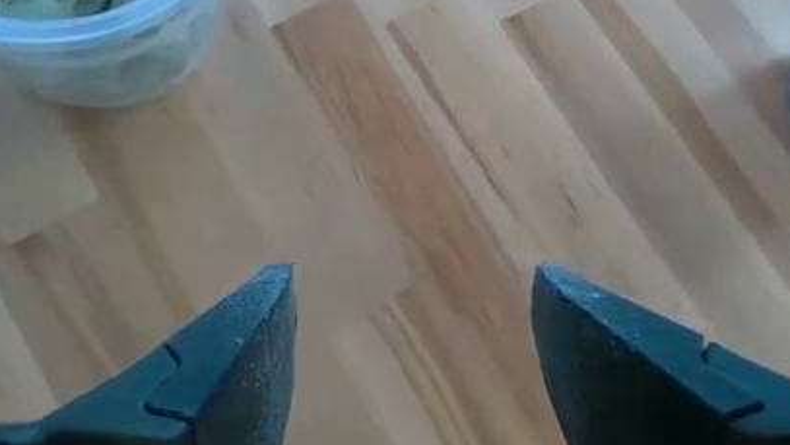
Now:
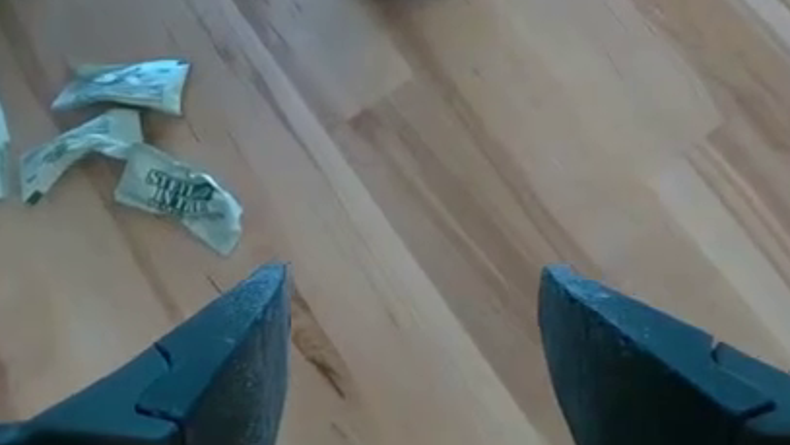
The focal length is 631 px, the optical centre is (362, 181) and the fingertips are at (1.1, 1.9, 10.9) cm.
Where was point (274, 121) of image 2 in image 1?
out of view
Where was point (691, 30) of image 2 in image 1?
[395, 181]
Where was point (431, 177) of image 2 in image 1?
[99, 320]
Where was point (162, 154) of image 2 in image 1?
out of view
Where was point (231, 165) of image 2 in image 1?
out of view
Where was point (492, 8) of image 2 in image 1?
[199, 129]
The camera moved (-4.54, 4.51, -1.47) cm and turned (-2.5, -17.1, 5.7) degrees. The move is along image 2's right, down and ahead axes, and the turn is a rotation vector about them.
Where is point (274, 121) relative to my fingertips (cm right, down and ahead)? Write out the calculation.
In image 1: out of view, so can't triangulate
Depth by eye ~ 26.4 cm
Right of the camera = (x - centre x) * depth / focal length = (274 - 362) * 26.4 / 631 = -3.7 cm
Down from the camera = (y - centre y) * depth / focal length = (121 - 181) * 26.4 / 631 = -2.5 cm
Offset = (right, down, depth) - fingertips = (-3.7, -2.5, 26.4) - (1.1, 1.9, 10.9) = (-4.8, -4.4, 15.5) cm
Is that point where the fingertips would close? no
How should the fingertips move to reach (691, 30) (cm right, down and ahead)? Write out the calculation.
In image 1: (395, 181)
Lens distortion: small
With the camera's turn undone = (395, 181) rotated by (2.5, 17.1, -5.7) degrees = (591, 139)
Parallax in y = 139 - 30 = 109 px
Pixels from centre = 139 - 181 = -42 px
Depth = (focal length * move down - pixels from centre * move ahead) / parallax = (631 * 4.51 - (-42) * (-1.47)) / 109 = (2845.81 - 61.74) / 109 = 2784.07 / 109 = 25.5 cm
Right of the camera ~ 13.4 cm
Down from the camera ~ -6.2 cm
Offset = (right, down, depth) - fingertips = (13.4, -6.2, 25.5) - (1.1, 1.9, 10.9) = (12.3, -8.1, 14.6) cm
Is that point where the fingertips would close? no
